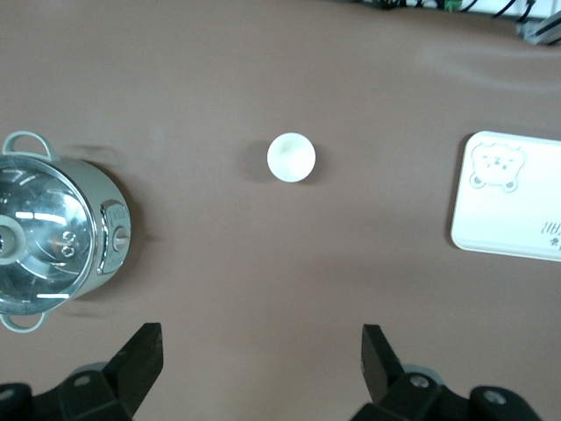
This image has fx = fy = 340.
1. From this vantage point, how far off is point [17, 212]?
Approximately 54.2 cm.
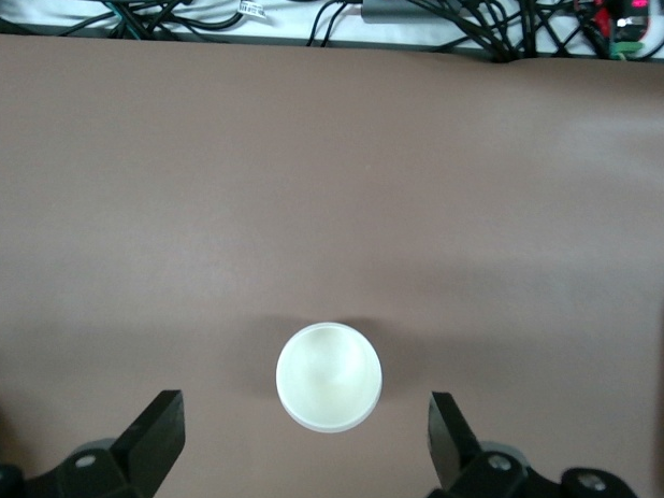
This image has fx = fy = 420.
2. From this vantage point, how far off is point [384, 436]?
Approximately 38.1 cm.
